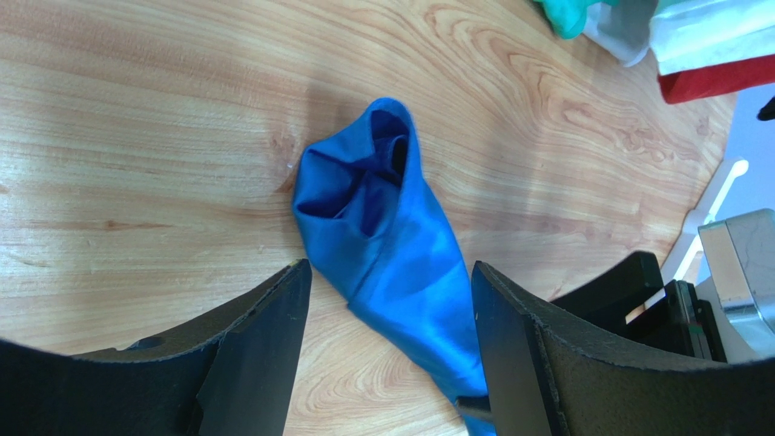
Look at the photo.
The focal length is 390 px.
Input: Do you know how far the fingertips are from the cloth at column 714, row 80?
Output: 26.2 cm in a straight line.
